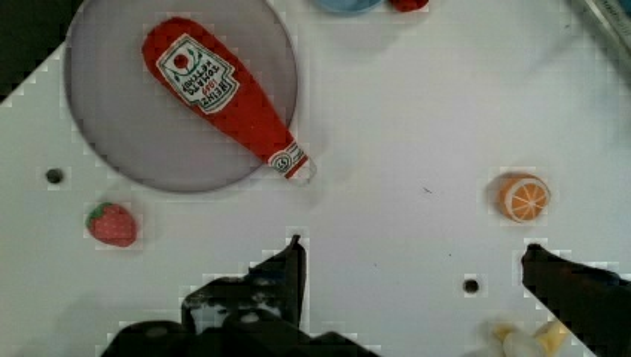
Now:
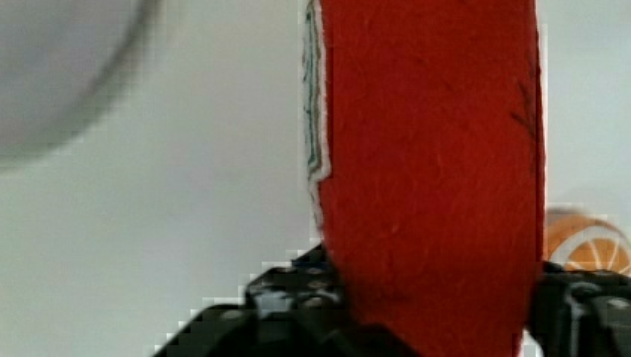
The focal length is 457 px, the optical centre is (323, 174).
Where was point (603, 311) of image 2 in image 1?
on the gripper
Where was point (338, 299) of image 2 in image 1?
on the gripper
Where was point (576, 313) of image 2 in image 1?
on the gripper
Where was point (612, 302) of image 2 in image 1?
on the gripper
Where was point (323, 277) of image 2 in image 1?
on the gripper
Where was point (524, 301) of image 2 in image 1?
on the gripper
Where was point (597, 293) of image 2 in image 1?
on the gripper
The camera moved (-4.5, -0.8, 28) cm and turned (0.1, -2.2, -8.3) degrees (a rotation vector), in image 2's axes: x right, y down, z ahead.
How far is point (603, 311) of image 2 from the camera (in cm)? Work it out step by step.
Same point in image 1: it moves with the camera, so can't triangulate
Estimated depth ~ 10.8 cm
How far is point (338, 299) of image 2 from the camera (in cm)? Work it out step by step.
Same point in image 1: it moves with the camera, so can't triangulate
Estimated depth ~ 11.3 cm
